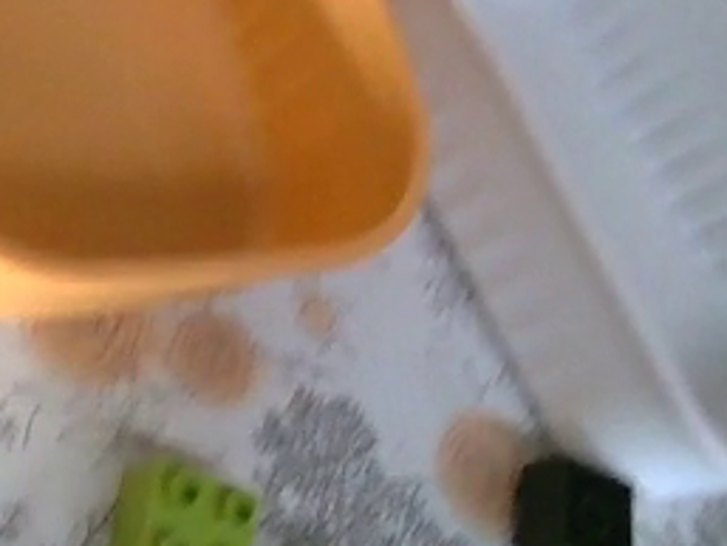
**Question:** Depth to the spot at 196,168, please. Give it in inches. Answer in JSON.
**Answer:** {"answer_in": 13.3}

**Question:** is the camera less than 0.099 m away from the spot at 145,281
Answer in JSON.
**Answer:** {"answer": false}

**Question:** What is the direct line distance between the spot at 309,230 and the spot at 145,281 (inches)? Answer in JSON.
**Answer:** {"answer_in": 3.9}

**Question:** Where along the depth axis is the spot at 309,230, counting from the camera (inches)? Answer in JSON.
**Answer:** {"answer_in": 13.0}

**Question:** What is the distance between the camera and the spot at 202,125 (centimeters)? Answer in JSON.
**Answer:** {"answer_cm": 34.4}

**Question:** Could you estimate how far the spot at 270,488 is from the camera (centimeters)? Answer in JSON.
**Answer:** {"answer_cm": 31.9}

